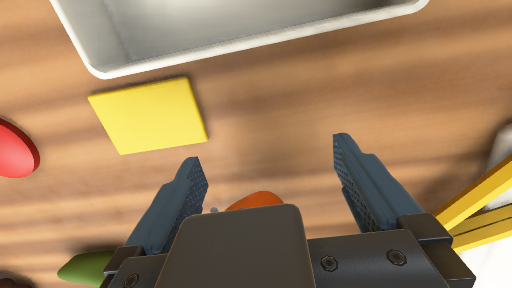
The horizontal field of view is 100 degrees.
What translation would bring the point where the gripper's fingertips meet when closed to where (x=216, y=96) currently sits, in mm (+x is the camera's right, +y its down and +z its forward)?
(-42, -55, 33)

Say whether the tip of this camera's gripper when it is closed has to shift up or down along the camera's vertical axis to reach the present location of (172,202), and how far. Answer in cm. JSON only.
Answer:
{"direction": "down", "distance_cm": 1.8}

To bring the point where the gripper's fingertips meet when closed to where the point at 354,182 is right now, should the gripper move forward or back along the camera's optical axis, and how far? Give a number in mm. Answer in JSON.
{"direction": "back", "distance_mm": 54}

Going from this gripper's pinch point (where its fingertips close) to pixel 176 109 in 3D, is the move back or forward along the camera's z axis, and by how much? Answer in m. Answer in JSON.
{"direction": "forward", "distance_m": 0.033}

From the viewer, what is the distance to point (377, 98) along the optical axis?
0.186 meters

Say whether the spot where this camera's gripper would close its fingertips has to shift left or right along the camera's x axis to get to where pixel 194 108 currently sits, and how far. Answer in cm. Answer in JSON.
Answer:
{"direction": "left", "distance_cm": 6.1}

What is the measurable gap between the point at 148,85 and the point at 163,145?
0.057 meters

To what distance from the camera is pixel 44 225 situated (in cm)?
27.9

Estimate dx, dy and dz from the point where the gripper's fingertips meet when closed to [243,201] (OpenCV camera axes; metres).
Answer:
(-0.017, 0.031, 0.008)

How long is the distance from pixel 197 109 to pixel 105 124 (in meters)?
0.089

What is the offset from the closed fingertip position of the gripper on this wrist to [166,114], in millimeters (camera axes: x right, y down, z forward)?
(-87, -39, 36)

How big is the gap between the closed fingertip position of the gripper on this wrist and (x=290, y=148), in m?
0.062

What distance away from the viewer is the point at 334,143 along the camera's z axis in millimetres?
142

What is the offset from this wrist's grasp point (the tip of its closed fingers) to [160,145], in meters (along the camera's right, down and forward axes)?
(-0.099, -0.011, 0.051)

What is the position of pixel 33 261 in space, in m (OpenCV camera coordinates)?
(-0.326, 0.172, 0.318)

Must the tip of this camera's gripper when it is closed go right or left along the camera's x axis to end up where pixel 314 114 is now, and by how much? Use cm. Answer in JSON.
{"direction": "right", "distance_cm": 4.5}

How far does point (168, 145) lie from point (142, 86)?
0.188 ft

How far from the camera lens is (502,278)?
0.889ft

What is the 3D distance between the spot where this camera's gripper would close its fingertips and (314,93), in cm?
7.6

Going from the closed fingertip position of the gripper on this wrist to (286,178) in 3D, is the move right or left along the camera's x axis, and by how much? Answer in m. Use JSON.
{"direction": "right", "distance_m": 0.025}
